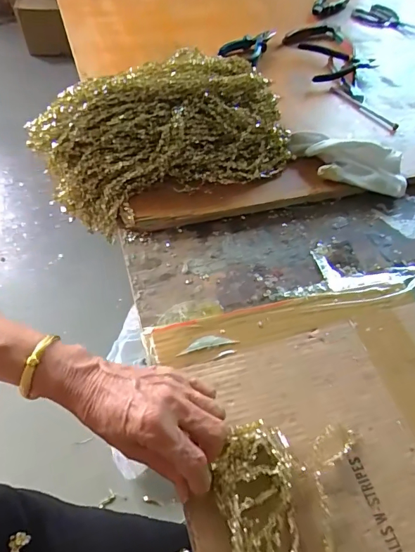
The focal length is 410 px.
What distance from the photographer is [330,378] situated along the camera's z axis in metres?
0.395

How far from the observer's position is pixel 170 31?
845 mm

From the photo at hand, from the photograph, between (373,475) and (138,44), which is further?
(138,44)

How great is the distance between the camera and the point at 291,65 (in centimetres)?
75.6

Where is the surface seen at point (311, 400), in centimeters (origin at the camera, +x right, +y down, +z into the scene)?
(9.5, 11.4, 37.9)

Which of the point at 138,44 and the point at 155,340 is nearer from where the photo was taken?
the point at 155,340

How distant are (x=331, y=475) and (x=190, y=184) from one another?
35.9 centimetres

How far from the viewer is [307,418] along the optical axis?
36.8cm

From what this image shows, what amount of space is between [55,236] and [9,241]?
0.138 meters

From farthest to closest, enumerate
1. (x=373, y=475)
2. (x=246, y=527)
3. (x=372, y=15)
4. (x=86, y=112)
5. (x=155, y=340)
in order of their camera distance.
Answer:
(x=372, y=15), (x=86, y=112), (x=155, y=340), (x=373, y=475), (x=246, y=527)

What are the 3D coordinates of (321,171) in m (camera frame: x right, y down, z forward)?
(0.150, -0.137, 0.546)

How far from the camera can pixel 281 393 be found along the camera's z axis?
0.382 m

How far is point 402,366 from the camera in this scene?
405 millimetres

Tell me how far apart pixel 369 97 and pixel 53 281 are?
929 millimetres

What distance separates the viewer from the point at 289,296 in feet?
1.490

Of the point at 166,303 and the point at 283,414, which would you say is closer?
the point at 283,414

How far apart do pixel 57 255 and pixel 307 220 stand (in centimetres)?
87.0

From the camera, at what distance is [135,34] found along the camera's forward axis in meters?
0.836

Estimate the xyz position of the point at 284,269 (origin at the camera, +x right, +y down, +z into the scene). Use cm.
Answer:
(8.9, -0.8, 47.7)

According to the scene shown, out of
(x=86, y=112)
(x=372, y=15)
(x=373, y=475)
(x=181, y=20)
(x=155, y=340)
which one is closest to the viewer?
(x=373, y=475)

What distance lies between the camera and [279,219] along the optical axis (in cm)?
52.8

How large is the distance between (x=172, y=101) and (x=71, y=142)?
0.136m

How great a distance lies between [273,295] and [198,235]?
4.65 inches
